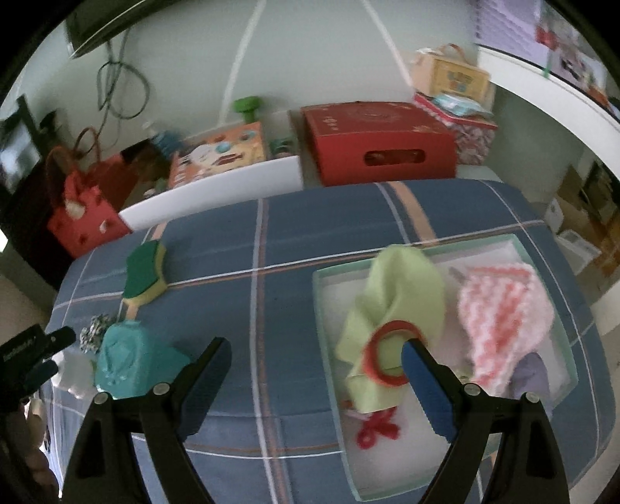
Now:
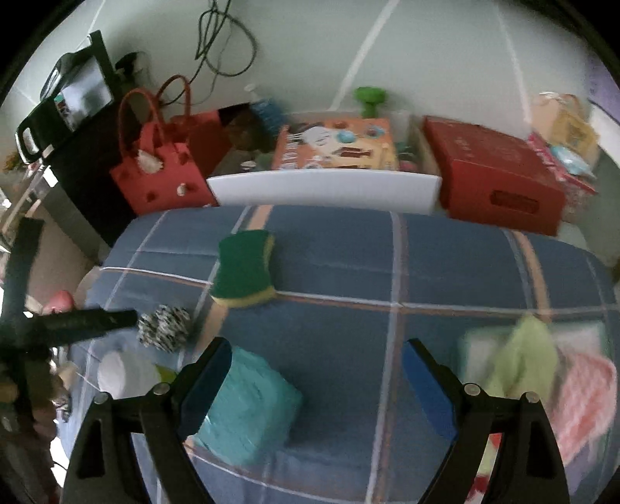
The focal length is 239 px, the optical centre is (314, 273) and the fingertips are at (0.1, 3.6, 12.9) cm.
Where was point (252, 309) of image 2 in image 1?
[152, 302]
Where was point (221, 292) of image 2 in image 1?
[127, 294]
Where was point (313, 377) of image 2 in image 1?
[198, 343]
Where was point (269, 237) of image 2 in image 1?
[160, 244]
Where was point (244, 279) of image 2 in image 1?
[142, 280]
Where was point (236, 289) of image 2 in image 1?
[137, 289]
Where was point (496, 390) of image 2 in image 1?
[357, 320]
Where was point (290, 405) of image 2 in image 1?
[160, 355]
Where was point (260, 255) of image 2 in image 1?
[153, 259]
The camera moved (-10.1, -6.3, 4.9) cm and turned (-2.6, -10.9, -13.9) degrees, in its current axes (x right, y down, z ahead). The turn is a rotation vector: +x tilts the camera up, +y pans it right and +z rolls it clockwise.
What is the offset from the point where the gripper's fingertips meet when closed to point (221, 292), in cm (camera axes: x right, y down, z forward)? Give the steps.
Same point in image 1: (127, 294)
Lens distortion: too large to triangulate
Depth by eye ~ 25.6 cm
Right of the camera ~ -10.6 cm
Down from the camera ~ 2.2 cm
Offset = (right, down, depth) - fingertips = (-10.6, 2.2, 25.6) - (0.1, 3.6, 12.9) = (-10.7, -1.4, 12.7) cm
Between the fingers? no
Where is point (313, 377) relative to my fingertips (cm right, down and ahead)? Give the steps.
Same point in image 1: (198, 343)
Lens distortion: too large to triangulate
Depth by eye ~ 22.1 cm
Right of the camera ~ 0.0 cm
Down from the camera ~ 10.2 cm
Offset = (right, down, depth) - fingertips = (0.0, 10.2, 22.1) - (0.1, 3.6, 12.9) = (-0.1, 6.6, 9.2) cm
Between the fingers? no
